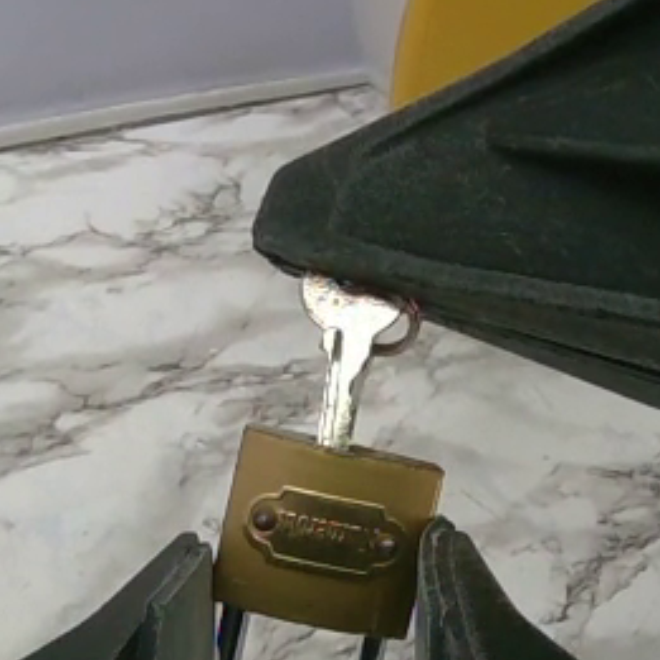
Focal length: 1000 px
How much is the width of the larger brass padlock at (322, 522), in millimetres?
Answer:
Around 27 mm.
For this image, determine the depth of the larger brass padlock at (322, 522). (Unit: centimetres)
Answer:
Around 13.8 cm.
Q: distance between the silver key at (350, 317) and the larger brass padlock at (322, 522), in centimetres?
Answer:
Around 3.2 cm.
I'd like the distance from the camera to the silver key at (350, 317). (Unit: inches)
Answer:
Around 5.8 in.
